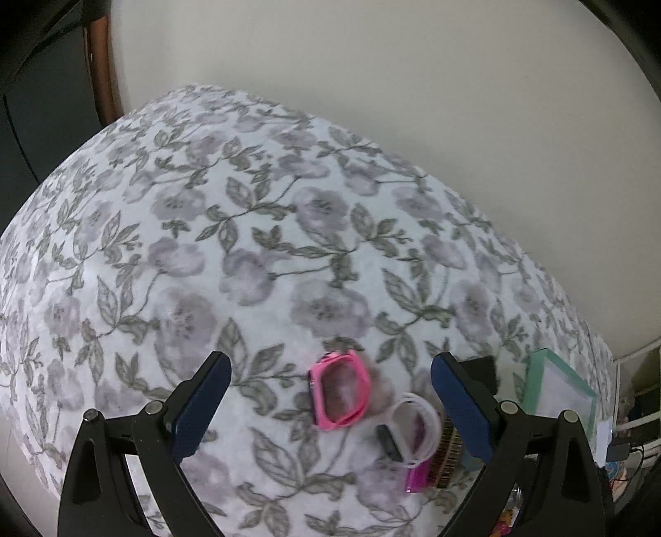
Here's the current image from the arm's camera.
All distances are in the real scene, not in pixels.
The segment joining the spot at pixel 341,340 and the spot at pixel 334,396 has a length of 4.9 cm.
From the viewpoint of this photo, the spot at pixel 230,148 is 30.1 cm away.
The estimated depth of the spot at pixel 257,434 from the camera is 16.9 cm.
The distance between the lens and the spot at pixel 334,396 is 19.5 cm.
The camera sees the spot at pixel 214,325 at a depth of 19.9 cm.
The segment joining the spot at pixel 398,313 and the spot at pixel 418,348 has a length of 3.9 cm.
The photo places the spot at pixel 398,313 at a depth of 24.1 cm.
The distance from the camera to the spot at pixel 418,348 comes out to 22.9 cm.
